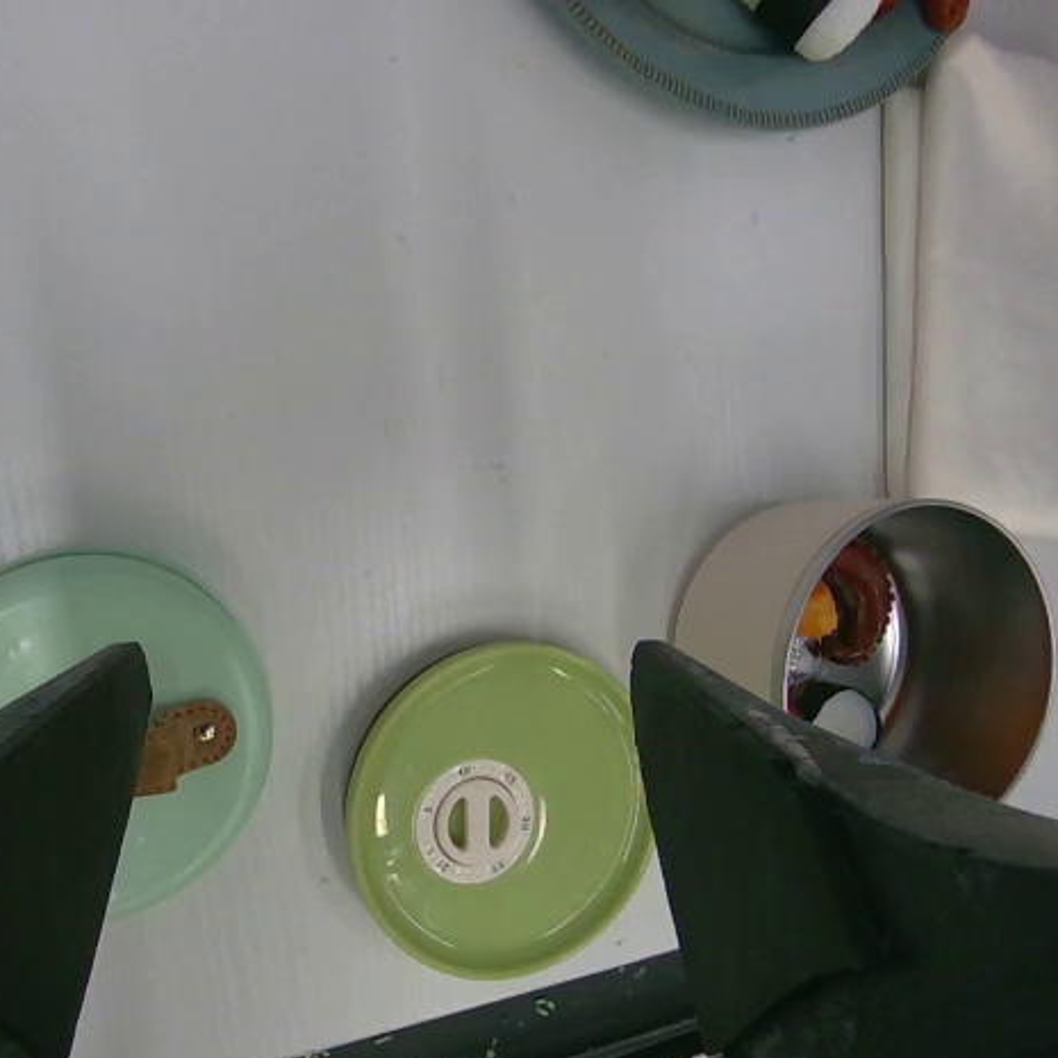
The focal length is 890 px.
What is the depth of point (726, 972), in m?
0.105
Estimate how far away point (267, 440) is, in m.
0.281
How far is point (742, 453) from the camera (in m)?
0.335
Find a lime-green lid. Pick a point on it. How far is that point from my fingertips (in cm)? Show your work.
Where the fingertips would meet: pixel (383, 659), depth ≈ 14.9 cm
Lime-green lid: pixel (499, 813), depth ≈ 30.0 cm
Ahead = object depth - fingertip depth = 30.0 - 14.9 = 15.1 cm
Right of the fingertips ≈ 3.7 cm
Down from the fingertips ≈ 7.2 cm
Distance = sqrt(ahead^2 + right^2 + down^2) = sqrt(15.1^2 + 3.7^2 + 7.2^2) = 17.1 cm
